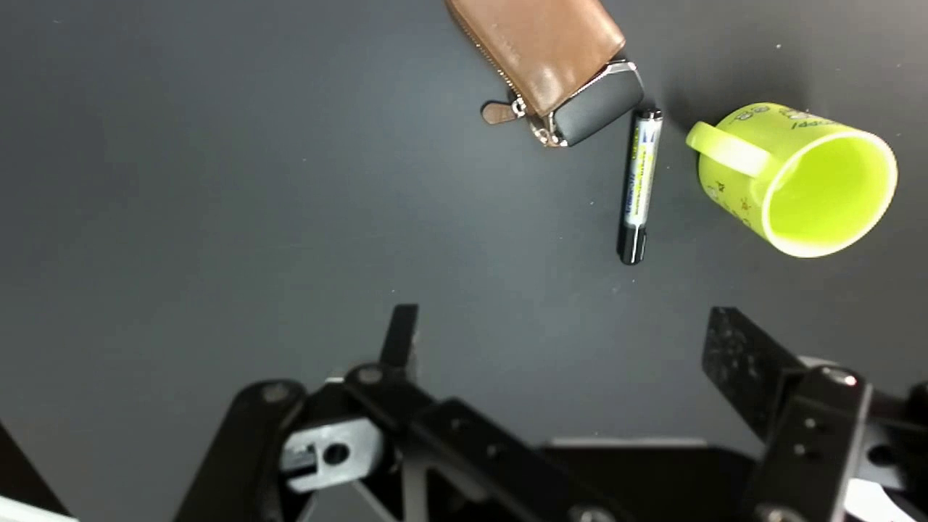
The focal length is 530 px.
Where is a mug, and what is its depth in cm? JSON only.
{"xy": [807, 196], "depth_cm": 39.3}
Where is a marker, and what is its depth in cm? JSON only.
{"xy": [649, 118], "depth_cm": 39.0}
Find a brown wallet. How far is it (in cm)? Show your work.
Position in the image: (549, 42)
Endpoints: (500, 75), (623, 35)
Size in the image = √((623 - 500)² + (75 - 35)²) = 129 px
True size ≈ 8.7 cm
Depth = focal length · true size / size in the image = 530 · 8.7 / 129 = 35.7 cm
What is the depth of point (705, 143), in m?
0.358
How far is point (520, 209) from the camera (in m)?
0.435
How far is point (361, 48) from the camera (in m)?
0.370
